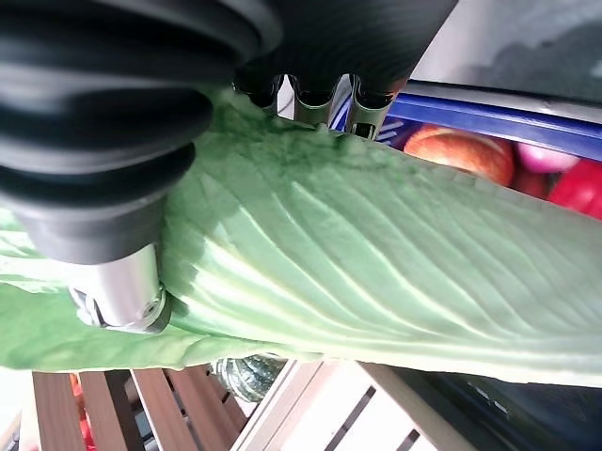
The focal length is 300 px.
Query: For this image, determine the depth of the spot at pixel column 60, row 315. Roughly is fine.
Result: 102 millimetres.
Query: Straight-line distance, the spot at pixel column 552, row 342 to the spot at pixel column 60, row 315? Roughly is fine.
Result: 157 millimetres.
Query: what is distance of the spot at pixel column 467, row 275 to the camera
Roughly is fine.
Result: 87 millimetres.
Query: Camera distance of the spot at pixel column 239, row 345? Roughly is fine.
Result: 109 millimetres.
